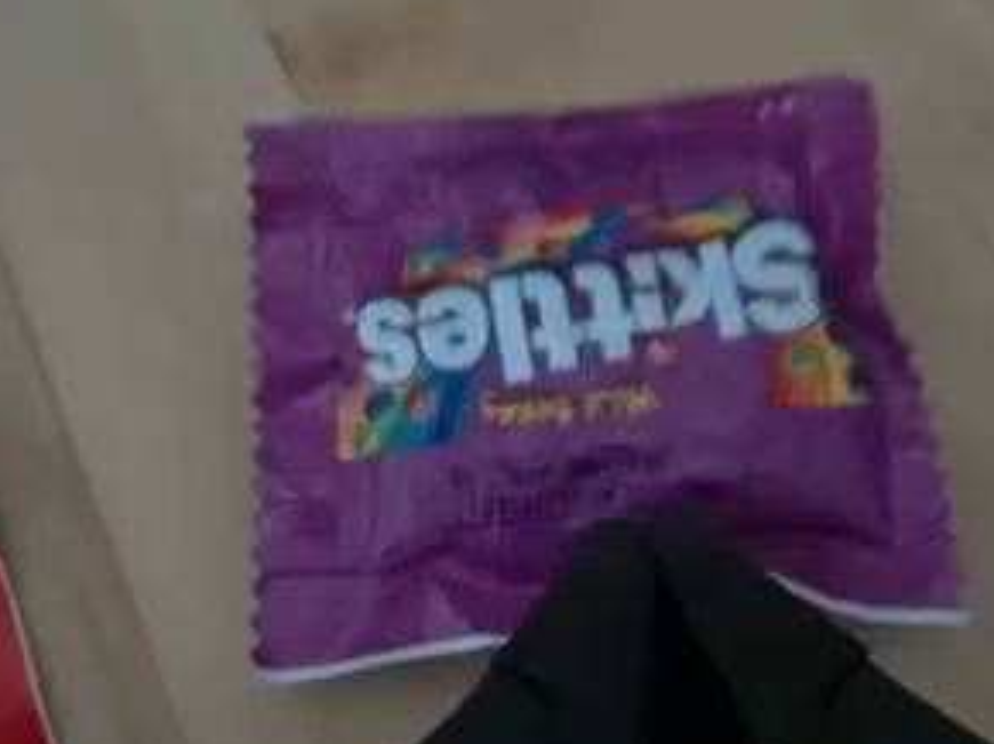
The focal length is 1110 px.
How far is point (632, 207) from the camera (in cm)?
13.9
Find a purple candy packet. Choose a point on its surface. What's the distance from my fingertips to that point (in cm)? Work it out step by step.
Where the fingertips would meet: pixel (627, 570), depth: about 11.0 cm
Purple candy packet: pixel (587, 368), depth: about 13.0 cm
Forward = object depth - fingertip depth = 13.0 - 11.0 = 2.0 cm
Right of the fingertips: about -0.3 cm
Down from the fingertips: about -2.0 cm
Straight-line distance = sqrt(forward^2 + right^2 + down^2) = sqrt(2.0^2 + (-0.3)^2 + (-2.0)^2) = 2.8 cm
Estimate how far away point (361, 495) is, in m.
0.131
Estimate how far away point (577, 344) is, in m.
0.131
